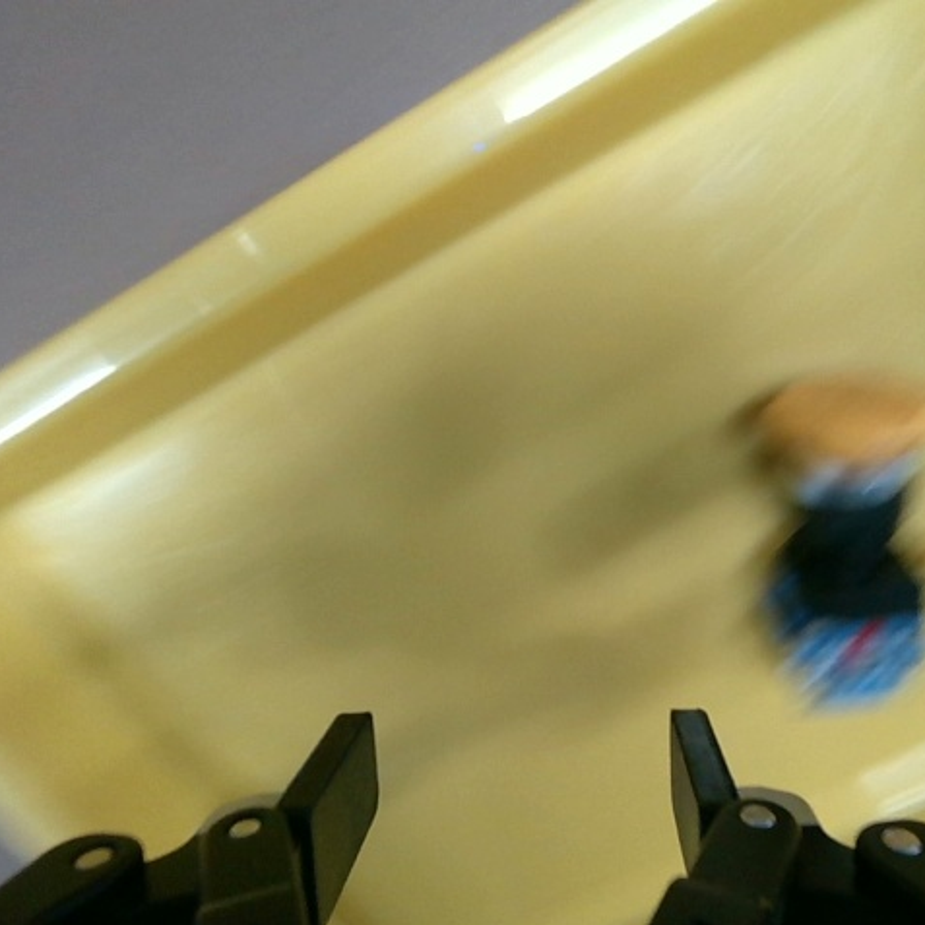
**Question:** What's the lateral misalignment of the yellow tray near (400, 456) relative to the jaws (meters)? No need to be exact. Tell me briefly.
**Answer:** Something like 0.03m to the left.

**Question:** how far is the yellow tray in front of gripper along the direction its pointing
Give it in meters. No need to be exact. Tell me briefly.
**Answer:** Roughly 0.04m.

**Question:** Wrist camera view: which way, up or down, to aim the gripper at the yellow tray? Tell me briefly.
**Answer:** Up, in the image.

